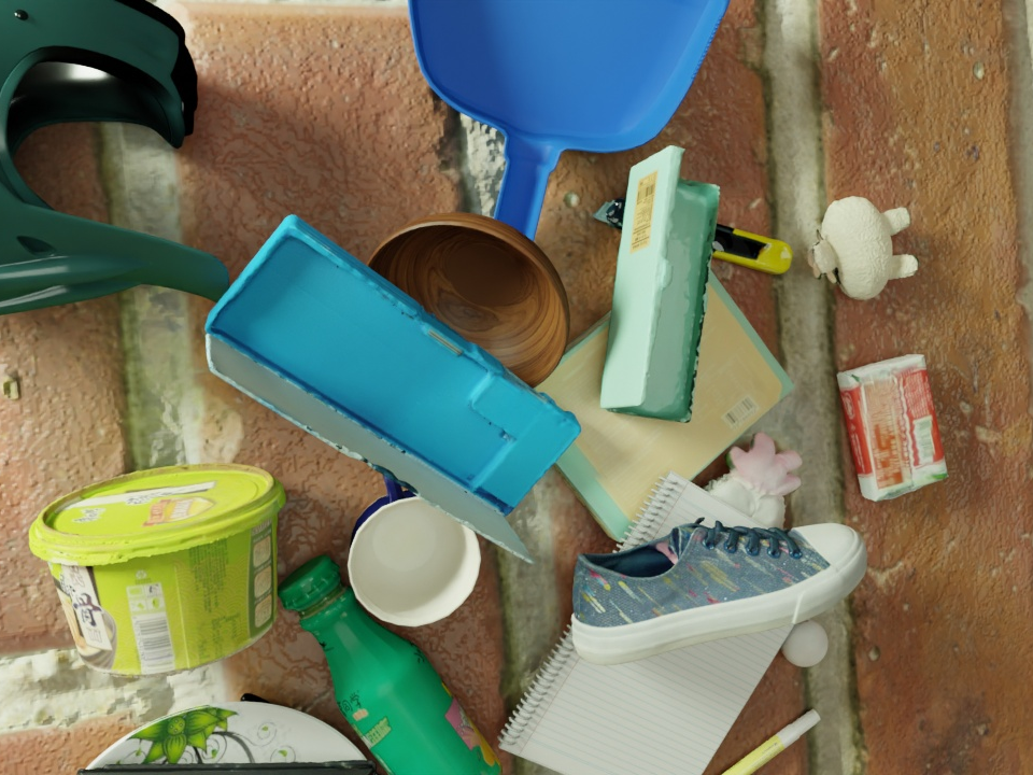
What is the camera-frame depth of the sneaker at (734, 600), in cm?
72.5
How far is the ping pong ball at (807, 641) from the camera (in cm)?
83.0
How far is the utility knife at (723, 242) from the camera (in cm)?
80.2
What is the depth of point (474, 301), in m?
0.676
